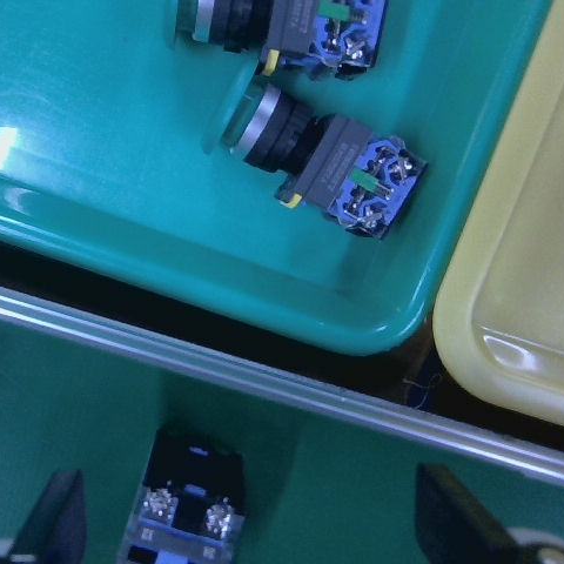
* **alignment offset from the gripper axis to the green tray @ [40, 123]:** left by 8.0cm; up by 11.5cm
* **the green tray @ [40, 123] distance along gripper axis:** 7.8cm
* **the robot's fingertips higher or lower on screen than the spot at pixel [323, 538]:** higher
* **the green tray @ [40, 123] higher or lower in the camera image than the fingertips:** higher
